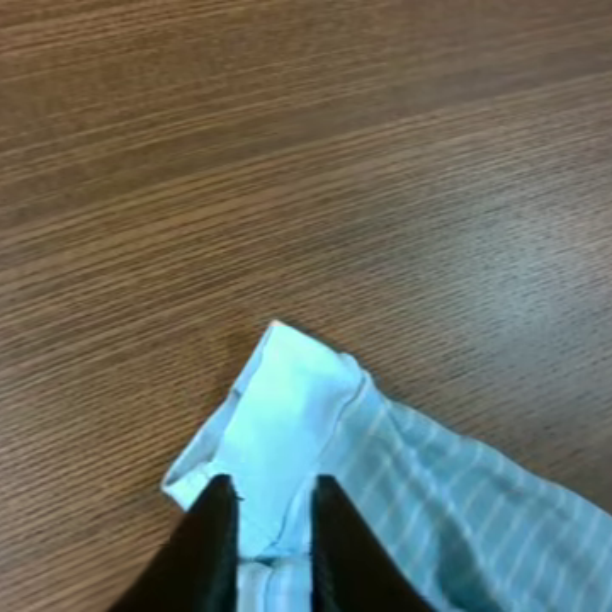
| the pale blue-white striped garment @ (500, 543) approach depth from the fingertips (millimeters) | 71 |
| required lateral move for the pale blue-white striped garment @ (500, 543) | right |
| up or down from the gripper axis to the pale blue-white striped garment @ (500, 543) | down |
